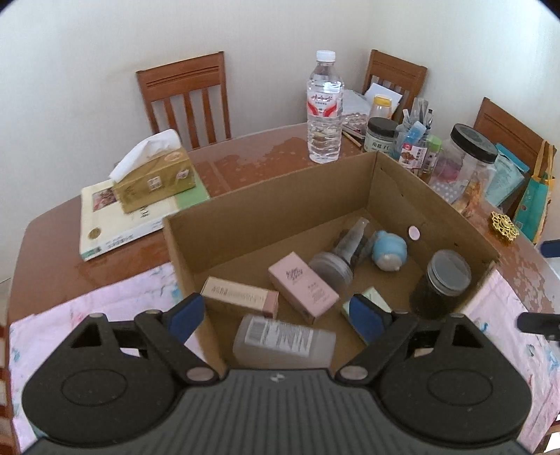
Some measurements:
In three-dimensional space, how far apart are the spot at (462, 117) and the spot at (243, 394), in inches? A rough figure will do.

It comes to 51in.

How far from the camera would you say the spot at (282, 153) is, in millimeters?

The spot at (282, 153) sits about 523mm away.

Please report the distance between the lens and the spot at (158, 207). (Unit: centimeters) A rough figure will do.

The camera is 38cm from the spot at (158, 207).

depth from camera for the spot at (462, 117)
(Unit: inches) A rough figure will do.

34in or so.

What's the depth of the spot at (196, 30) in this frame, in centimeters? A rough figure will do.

Depth: 81cm.

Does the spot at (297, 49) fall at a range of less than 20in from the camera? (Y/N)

N

